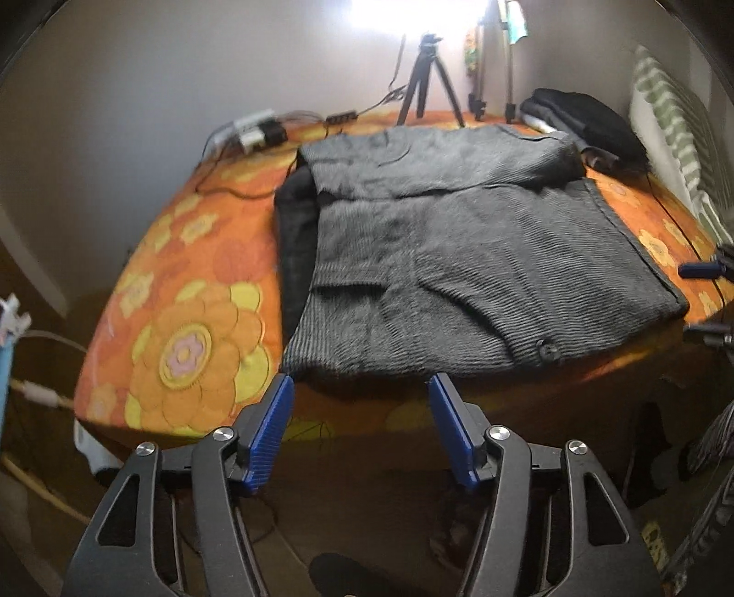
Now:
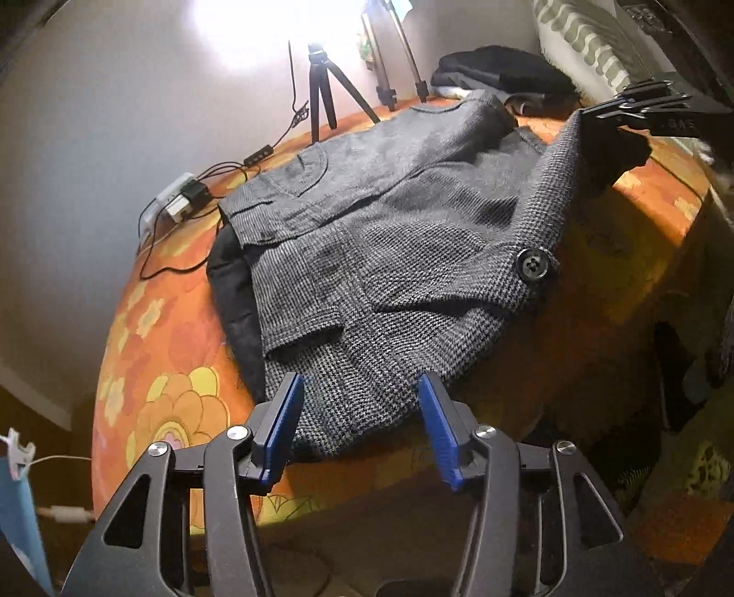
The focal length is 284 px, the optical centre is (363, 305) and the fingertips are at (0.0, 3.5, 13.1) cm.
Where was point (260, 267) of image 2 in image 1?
[331, 212]
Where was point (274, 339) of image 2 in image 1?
[324, 276]
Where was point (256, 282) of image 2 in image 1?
[322, 223]
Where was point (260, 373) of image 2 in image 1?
[300, 304]
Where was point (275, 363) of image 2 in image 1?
[317, 297]
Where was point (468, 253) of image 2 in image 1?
[510, 274]
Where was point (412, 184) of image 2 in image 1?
[482, 193]
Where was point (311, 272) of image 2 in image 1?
[376, 233]
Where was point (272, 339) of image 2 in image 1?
[322, 276]
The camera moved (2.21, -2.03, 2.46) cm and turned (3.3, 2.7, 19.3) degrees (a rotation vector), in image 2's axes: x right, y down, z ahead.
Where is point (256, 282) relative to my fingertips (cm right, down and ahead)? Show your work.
Same point in image 1: (322, 223)
Lens distortion: too large to triangulate
Depth ≈ 20.5 cm
Right of the camera ≈ -8.2 cm
Down from the camera ≈ -1.8 cm
From the fingertips = (right, down, depth) - fingertips = (-8.2, -1.8, 20.5) - (0.0, 3.5, 13.1) = (-8.2, -5.3, 7.4) cm
Is that point where the fingertips would close? no
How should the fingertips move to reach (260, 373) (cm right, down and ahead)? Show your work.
Same point in image 1: (300, 304)
Lens distortion: too large to triangulate
Depth ≈ 17.5 cm
Right of the camera ≈ -6.8 cm
Down from the camera ≈ 4.5 cm
From the fingertips = (right, down, depth) - fingertips = (-6.8, 4.5, 17.5) - (0.0, 3.5, 13.1) = (-6.8, 1.0, 4.4) cm
Is that point where the fingertips would close? no
